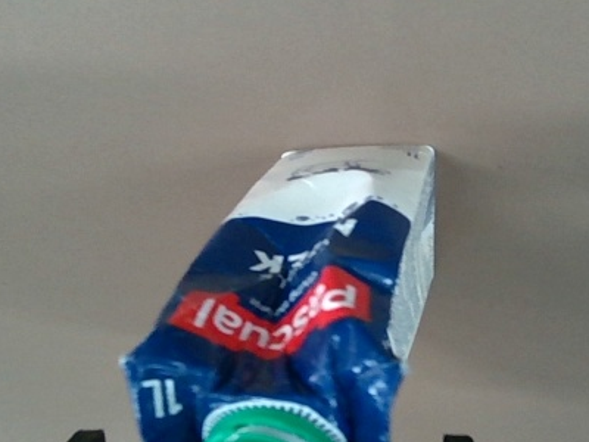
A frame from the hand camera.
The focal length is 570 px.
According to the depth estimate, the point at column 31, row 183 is 13.0 inches from the camera.
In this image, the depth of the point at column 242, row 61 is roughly 10.9 inches.
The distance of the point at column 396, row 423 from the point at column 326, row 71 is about 8.1 inches.
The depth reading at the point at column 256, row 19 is 10.6 inches.
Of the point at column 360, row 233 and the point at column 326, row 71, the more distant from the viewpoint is the point at column 326, row 71.
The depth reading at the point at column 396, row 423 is 13.1 inches.
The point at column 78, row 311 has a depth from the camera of 14.0 inches.
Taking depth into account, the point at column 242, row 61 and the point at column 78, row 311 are 7.4 inches apart.
